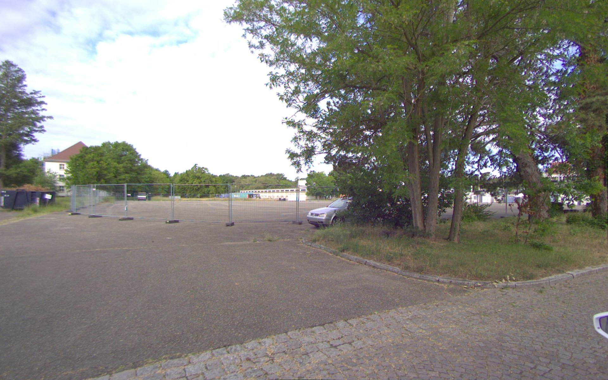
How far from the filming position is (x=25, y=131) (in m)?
72.2

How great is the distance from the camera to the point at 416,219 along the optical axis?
371 inches

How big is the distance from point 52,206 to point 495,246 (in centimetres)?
3002

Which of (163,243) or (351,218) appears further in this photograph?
(351,218)

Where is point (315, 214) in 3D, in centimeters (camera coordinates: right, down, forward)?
(43, 95, 1374)

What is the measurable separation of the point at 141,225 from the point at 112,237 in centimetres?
349

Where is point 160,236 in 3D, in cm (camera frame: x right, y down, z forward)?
(-490, 143, 1047)

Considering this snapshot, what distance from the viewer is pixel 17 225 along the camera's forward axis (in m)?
12.8

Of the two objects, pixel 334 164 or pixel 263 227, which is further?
pixel 334 164

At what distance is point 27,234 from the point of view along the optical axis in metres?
10.5

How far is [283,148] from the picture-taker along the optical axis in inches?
450

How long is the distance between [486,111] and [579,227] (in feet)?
30.4

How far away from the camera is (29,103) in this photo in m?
71.4

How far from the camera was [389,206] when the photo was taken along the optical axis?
10762 mm

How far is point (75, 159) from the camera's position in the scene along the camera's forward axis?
65.2 m

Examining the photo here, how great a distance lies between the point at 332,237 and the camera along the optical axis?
916 centimetres

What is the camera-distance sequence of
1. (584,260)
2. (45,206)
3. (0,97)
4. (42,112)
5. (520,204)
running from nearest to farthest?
1. (584,260)
2. (520,204)
3. (45,206)
4. (0,97)
5. (42,112)

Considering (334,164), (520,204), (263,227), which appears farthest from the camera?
(334,164)

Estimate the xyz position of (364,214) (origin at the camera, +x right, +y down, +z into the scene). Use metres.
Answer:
(2.16, 0.81, 11.60)

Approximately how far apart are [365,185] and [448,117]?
14.5ft

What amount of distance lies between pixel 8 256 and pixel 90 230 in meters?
4.78

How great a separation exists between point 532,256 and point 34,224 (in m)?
17.6

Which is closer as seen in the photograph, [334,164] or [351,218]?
[351,218]
